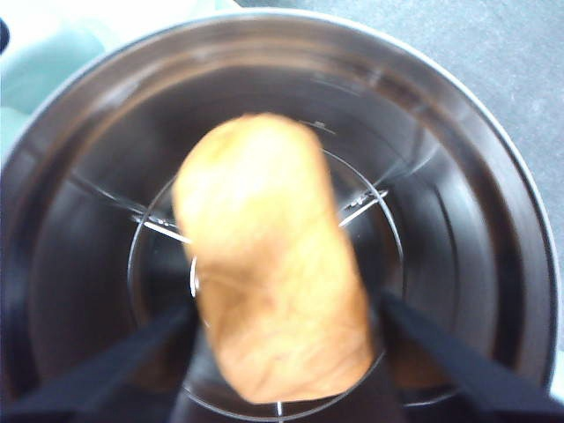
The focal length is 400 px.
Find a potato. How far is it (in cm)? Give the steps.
Position in the image: (283, 306)
Edges: (229, 121), (310, 399)
Size in the image = √((310 - 229)² + (399 - 121)²) = 290 px
Real size ≈ 8.4 cm
Depth = focal length × real size / size in the image = 400 × 8.4 / 290 = 11.6 cm
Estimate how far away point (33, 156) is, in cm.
10.4
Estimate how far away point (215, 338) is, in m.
0.111
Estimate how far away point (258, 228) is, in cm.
11.0
